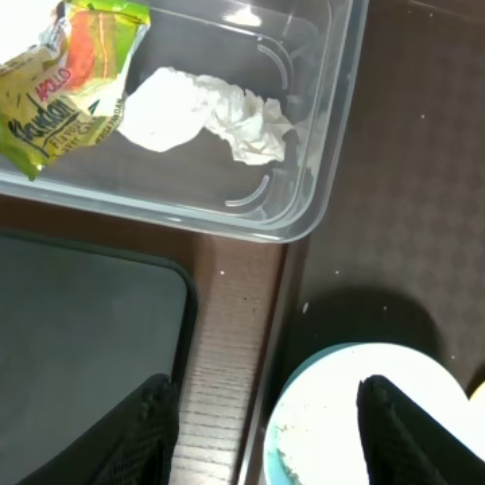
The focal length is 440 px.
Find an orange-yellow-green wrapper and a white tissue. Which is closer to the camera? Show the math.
Orange-yellow-green wrapper: at (42, 108), depth ≈ 21.2 cm
White tissue: at (183, 103), depth ≈ 24.0 cm
Depths: 21.2 < 24.0
Answer: orange-yellow-green wrapper
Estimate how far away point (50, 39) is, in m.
0.236
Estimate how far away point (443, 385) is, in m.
0.246
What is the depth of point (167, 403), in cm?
8.7
